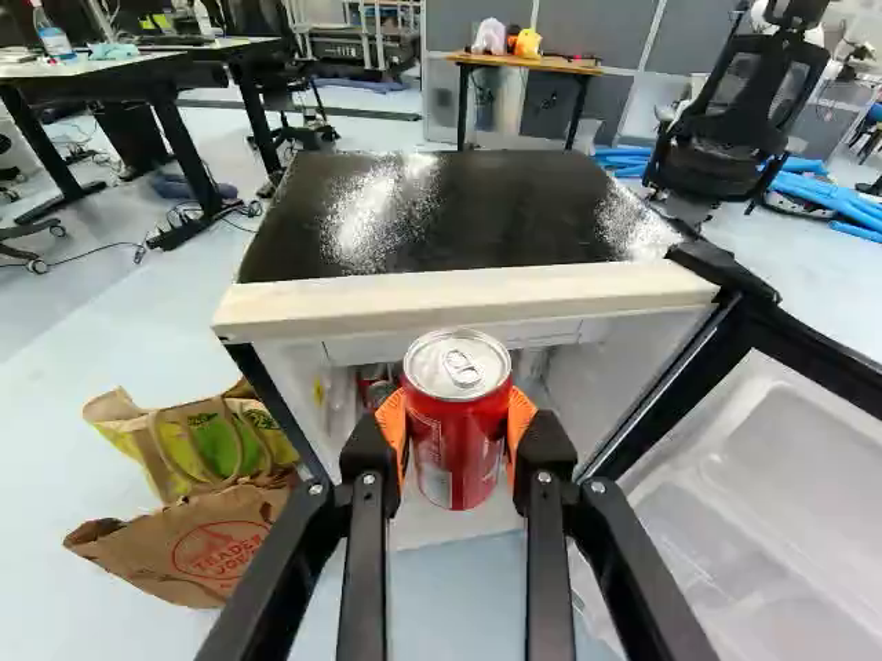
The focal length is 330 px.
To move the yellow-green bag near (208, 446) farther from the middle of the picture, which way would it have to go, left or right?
left
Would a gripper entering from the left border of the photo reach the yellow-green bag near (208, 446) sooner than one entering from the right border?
yes
